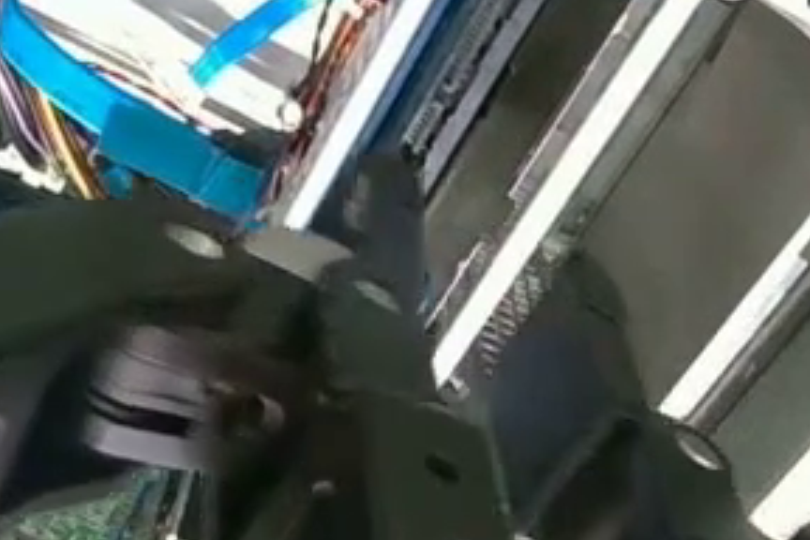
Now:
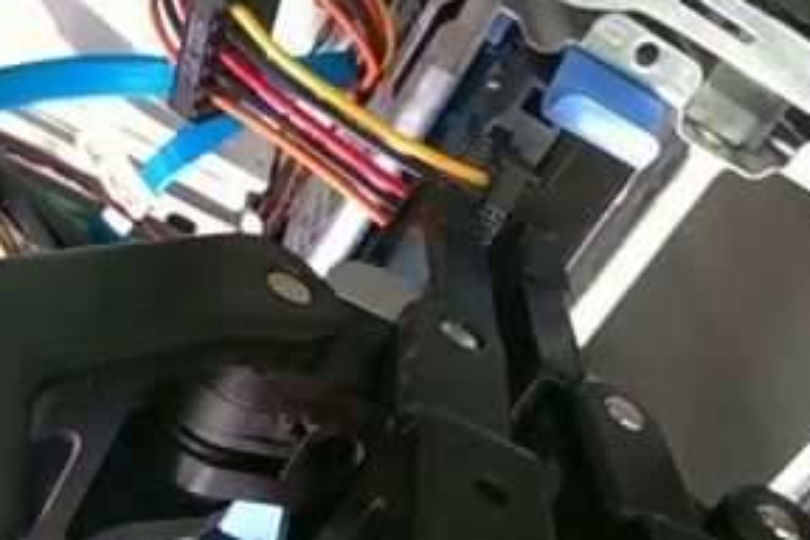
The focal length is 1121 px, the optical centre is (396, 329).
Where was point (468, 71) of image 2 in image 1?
out of view
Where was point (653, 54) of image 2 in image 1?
out of view
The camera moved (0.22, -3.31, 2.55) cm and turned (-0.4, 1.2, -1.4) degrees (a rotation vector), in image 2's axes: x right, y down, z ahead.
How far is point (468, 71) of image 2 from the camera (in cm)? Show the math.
Match in image 1: out of view, so can't triangulate
Depth by eye ~ 16.4 cm
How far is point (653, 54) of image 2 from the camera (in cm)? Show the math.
Match in image 1: out of view, so can't triangulate
Depth by eye ~ 15.2 cm
